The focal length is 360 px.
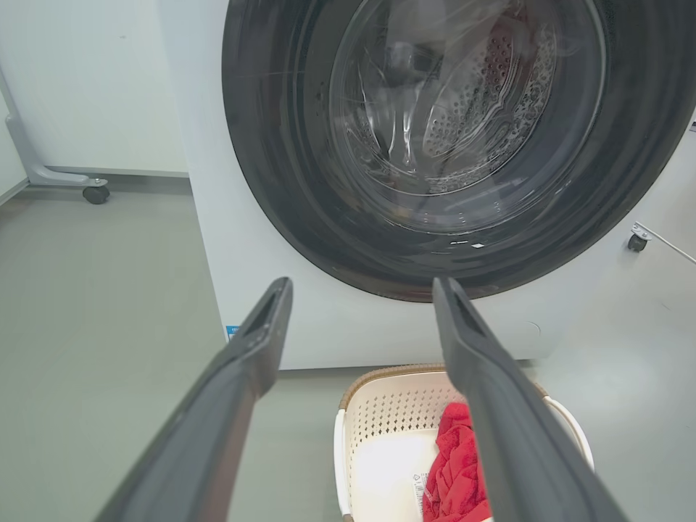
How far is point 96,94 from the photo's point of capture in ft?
3.41

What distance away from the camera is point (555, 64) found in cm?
38.8

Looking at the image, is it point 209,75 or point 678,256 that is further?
point 678,256

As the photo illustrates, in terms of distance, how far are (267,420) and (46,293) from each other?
1.995 ft

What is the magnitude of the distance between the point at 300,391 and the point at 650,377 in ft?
2.53

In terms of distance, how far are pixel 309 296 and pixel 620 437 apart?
636 millimetres

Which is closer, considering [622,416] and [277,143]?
[277,143]

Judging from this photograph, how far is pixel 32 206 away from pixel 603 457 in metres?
1.57

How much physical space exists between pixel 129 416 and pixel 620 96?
0.82 metres

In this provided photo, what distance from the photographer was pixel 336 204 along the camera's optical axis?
43.7 centimetres

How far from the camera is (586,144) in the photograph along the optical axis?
1.363 ft

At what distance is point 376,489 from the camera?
1.624 ft

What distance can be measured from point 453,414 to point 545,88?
1.541ft

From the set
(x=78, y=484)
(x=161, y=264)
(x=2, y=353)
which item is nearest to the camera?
(x=78, y=484)

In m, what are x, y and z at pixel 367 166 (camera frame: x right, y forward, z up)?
(0.026, 0.443, 0.117)

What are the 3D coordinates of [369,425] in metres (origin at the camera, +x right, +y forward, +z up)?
(0.036, 0.551, -0.265)

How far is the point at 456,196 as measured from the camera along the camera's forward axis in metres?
0.48

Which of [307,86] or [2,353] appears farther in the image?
[2,353]

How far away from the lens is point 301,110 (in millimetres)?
375

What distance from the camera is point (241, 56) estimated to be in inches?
13.22

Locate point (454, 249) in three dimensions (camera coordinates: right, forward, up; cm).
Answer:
(14.7, 47.9, 1.6)

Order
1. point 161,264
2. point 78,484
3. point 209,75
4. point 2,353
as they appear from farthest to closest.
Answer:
point 161,264
point 2,353
point 78,484
point 209,75

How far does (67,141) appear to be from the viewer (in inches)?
43.90
